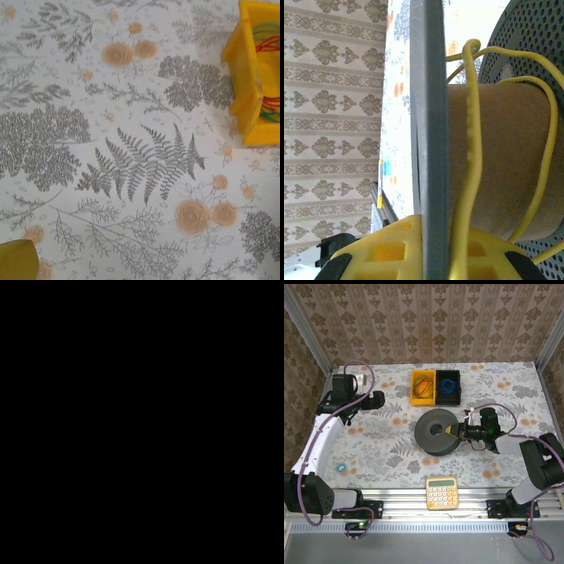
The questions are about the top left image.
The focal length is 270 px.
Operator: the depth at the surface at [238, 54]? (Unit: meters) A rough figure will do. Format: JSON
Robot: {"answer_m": 0.35}
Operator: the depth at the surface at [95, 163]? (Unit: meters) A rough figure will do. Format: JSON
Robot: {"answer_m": 0.33}
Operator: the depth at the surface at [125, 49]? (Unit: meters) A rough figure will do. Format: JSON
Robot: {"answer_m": 0.39}
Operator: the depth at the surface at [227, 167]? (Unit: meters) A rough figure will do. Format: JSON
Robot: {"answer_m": 0.34}
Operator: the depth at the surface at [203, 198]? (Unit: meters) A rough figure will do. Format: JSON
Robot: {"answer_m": 0.32}
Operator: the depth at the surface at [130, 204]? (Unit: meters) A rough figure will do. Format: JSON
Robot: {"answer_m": 0.32}
